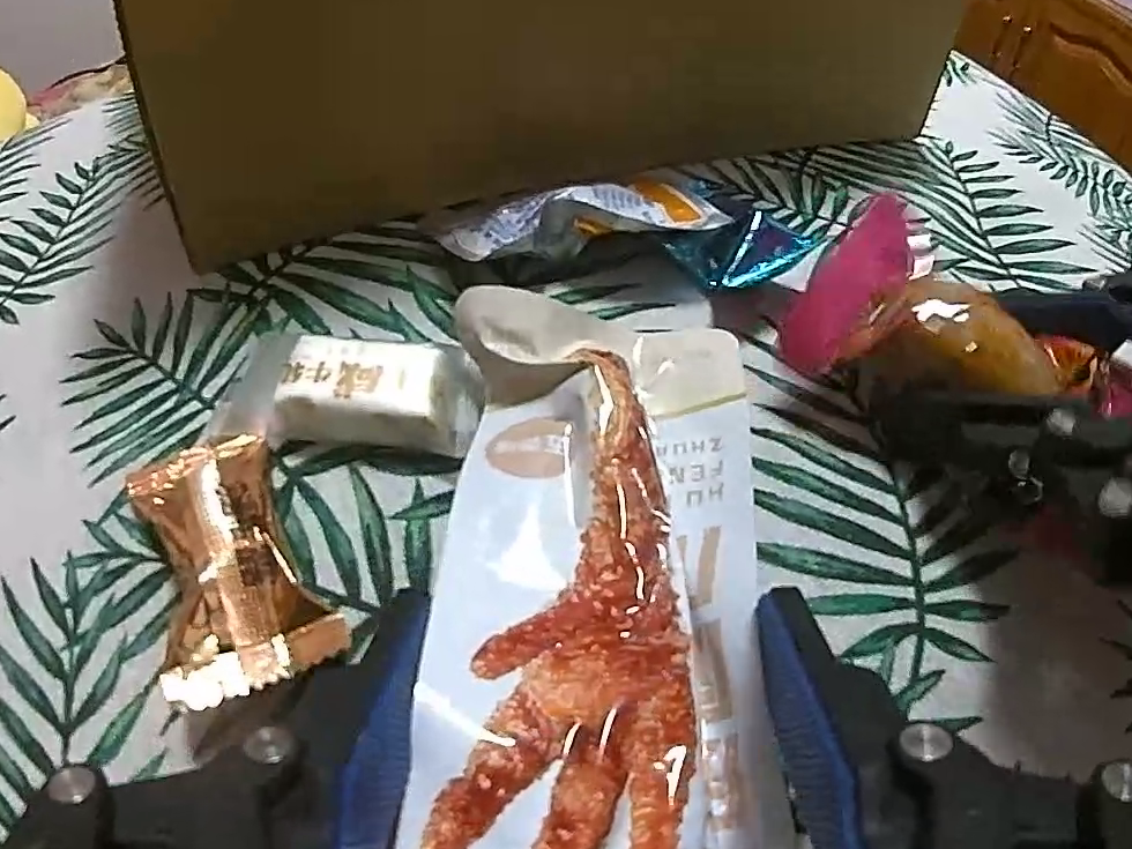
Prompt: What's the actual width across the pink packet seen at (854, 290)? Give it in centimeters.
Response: 1.8 cm

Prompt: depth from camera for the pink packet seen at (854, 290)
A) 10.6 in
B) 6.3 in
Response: B

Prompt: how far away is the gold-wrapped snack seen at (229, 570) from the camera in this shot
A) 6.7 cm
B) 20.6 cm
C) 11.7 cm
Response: C

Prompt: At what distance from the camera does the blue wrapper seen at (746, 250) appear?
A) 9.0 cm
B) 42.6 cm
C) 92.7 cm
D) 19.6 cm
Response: D

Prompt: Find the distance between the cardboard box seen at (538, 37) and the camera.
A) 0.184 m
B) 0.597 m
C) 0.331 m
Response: A

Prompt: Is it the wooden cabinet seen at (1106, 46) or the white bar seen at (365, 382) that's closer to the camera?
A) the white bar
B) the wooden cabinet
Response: A

